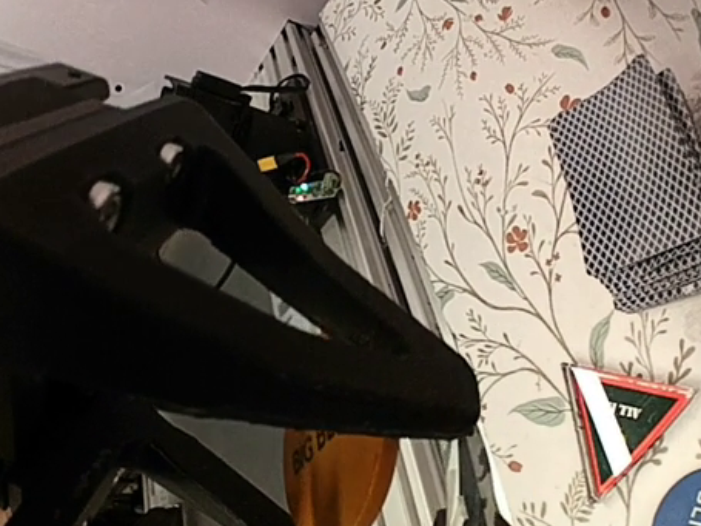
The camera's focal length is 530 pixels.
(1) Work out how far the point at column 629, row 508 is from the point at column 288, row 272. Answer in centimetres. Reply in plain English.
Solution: Estimated: 20.0 cm.
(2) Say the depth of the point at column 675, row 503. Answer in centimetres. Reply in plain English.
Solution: Roughly 17.3 cm from the viewpoint.
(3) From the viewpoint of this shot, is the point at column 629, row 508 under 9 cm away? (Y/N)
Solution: N.
